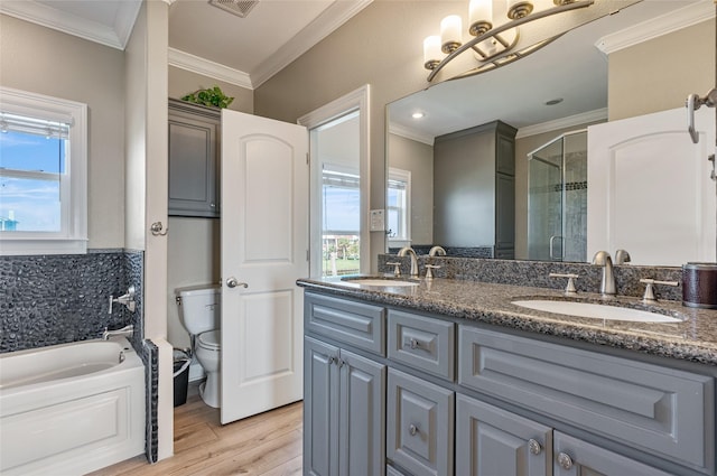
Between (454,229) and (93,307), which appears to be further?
(93,307)

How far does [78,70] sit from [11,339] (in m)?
1.79

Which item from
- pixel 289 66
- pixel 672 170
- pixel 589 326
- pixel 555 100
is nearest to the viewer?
pixel 589 326

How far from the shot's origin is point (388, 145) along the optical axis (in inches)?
80.0

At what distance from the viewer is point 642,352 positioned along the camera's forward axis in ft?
2.18

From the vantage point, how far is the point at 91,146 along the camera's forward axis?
2451mm

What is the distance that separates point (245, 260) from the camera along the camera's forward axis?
2342mm

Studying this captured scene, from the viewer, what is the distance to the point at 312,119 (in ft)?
8.38

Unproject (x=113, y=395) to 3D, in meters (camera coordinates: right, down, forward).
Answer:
(-1.25, 0.81, 1.82)

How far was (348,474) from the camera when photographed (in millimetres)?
1338

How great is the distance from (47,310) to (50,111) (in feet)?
4.19

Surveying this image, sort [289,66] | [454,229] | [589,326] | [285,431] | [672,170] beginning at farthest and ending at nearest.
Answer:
[289,66], [285,431], [454,229], [672,170], [589,326]

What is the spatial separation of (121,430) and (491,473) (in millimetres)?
1867

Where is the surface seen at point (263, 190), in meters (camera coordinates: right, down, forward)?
(-0.64, -0.32, 2.42)

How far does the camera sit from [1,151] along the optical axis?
2182 mm

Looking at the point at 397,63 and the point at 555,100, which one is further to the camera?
the point at 397,63

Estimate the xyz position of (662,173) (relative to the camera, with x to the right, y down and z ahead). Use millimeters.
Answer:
(953, -204, 1118)

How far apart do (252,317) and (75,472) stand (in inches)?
43.2

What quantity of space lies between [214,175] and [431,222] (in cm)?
168

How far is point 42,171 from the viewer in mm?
2299

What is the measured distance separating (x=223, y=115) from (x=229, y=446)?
1.96 metres

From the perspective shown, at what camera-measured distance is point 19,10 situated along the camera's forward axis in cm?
220

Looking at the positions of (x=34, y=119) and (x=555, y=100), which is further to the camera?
(x=34, y=119)
